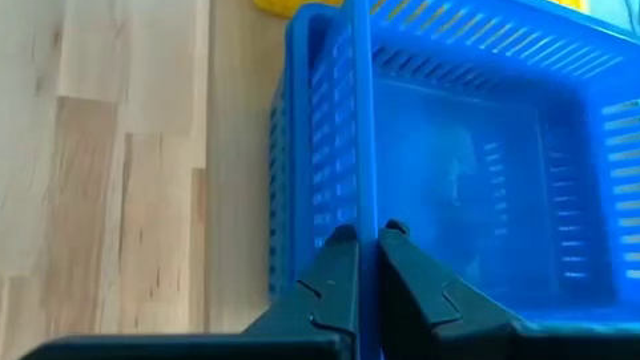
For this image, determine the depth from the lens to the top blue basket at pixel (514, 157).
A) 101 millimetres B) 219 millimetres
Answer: B
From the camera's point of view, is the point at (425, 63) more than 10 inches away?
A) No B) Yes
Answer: A
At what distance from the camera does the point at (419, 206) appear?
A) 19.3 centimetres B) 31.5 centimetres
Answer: A
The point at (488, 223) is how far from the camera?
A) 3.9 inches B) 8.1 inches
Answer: B
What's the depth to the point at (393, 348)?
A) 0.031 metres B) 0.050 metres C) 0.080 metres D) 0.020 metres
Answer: C
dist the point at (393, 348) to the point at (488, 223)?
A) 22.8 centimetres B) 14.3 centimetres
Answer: B
